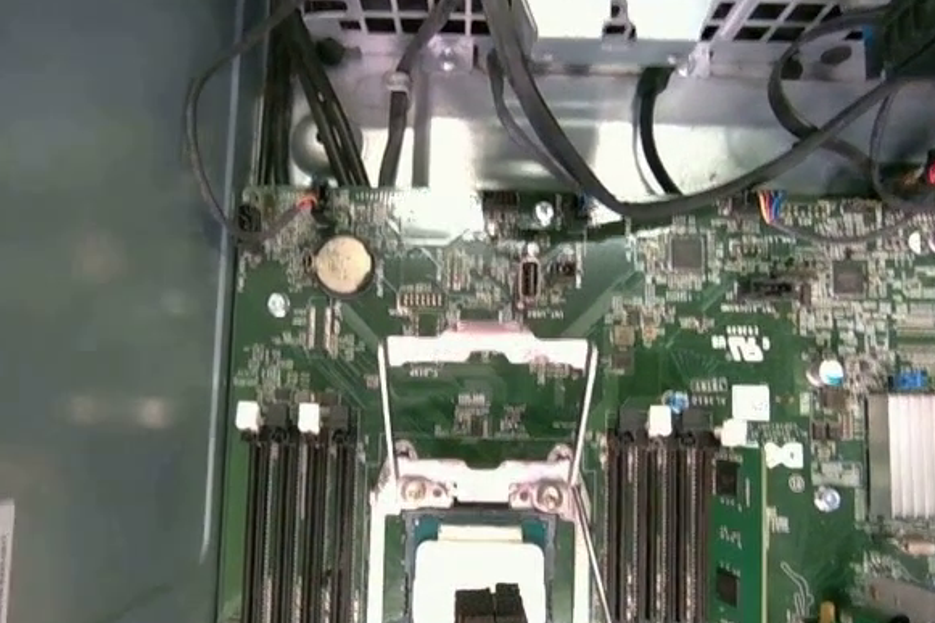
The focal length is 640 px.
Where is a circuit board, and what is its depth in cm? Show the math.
Position in the image: (691, 367)
Endpoints: (226, 451), (875, 453)
Size in pixels = sqrt((875 - 226)^2 + (453 - 451)^2) = 649 px
Physical size: about 22.6 cm
Depth = focal length * physical size / size in pixels = 640 * 22.6 / 649 = 22.3 cm
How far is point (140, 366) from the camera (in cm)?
17.1
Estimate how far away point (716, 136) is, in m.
0.246
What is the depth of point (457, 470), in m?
0.215
